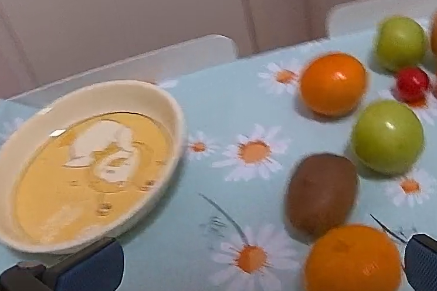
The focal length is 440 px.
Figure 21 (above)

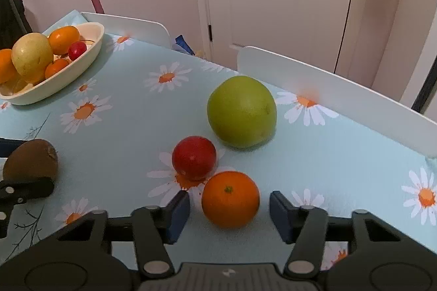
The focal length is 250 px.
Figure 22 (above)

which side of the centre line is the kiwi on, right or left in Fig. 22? left
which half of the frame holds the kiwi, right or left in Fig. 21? right
